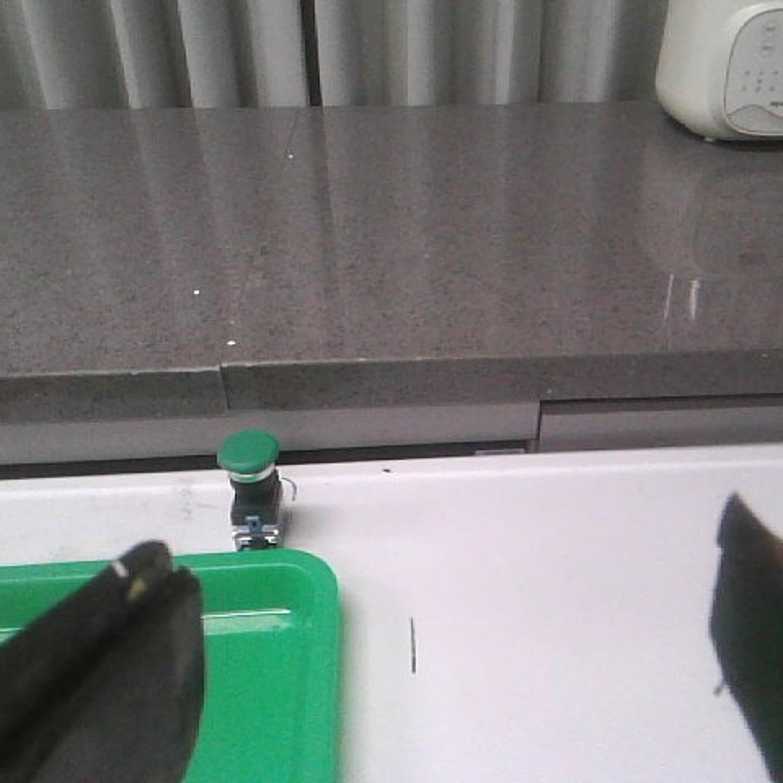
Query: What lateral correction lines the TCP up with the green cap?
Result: 123mm to the left.
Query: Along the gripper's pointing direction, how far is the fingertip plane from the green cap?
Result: Approx. 358mm.
